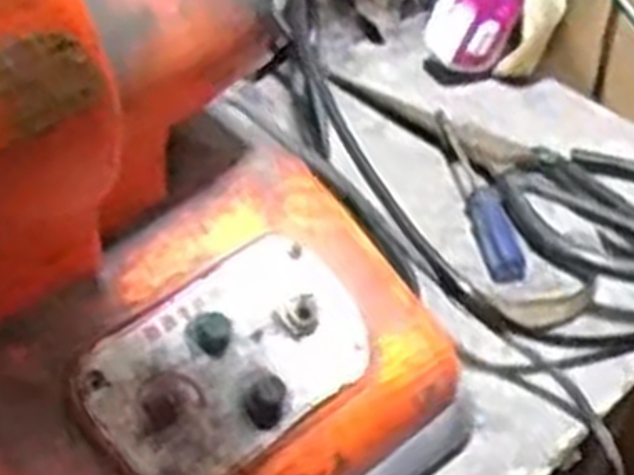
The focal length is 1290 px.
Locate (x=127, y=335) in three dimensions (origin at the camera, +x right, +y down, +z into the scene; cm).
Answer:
(-6.8, 3.5, 45.7)

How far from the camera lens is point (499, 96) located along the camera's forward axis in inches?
27.72

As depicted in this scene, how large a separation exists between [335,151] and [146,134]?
0.644ft

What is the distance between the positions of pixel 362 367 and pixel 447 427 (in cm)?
5.3

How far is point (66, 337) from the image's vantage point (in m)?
0.454

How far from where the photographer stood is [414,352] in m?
0.500

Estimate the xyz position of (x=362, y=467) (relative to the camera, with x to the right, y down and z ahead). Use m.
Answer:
(0.017, 0.087, 0.489)

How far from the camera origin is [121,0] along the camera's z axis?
16.25 inches

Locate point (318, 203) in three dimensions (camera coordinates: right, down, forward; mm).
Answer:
(0, -14, 511)

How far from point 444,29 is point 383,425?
10.88 inches

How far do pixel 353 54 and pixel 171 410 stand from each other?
13.00 inches

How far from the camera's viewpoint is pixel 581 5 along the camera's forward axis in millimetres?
756

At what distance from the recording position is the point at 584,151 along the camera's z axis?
2.173 ft

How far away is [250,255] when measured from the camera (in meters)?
0.488

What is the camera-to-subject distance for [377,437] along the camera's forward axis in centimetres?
49.1

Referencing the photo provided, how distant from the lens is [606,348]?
1.895 ft
